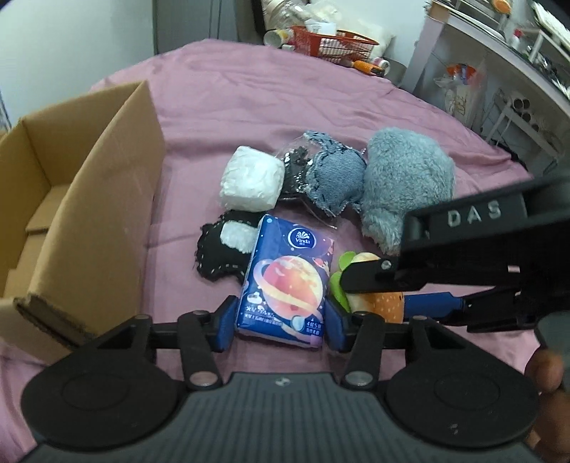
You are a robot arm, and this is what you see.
1. How wide must the gripper open to fit around the blue tissue pack?
Roughly 4.2 centimetres.
2. What distance is there between the blue tissue pack located at (x=284, y=291) and the cardboard box located at (x=72, y=201)?
Roughly 10.7 centimetres.
